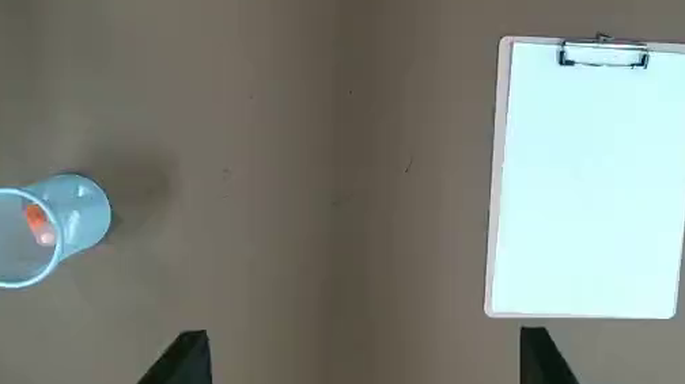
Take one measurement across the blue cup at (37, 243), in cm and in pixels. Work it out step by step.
Actual size ≈ 8.1 cm
Edge pixels: (26, 187), (44, 276)
Size in the image = √((44 − 26)² + (276 − 187)²) = 91 px
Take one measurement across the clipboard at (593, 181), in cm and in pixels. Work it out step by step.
Actual size ≈ 31.6 cm
Edge pixels: (586, 316), (602, 34)
Size in the image = √((602 − 586)² + (316 − 34)²) = 282 px
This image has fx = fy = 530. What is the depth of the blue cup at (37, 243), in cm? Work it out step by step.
Depth = focal length × actual size / size in the image = 530 × 8.1 / 91 = 47.2 cm
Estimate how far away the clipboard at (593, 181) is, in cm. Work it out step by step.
Depth = focal length × actual size / size in the image = 530 × 31.6 / 282 = 59.4 cm
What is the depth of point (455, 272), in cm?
58.2
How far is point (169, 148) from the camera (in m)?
0.552
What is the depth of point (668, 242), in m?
0.591
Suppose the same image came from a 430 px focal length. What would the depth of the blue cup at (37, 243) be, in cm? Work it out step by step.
Depth = focal length × actual size / size in the image = 430 × 8.1 / 91 = 38.3 cm
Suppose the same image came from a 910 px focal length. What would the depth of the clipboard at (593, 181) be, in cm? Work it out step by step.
Depth = focal length × actual size / size in the image = 910 × 31.6 / 282 = 102.0 cm
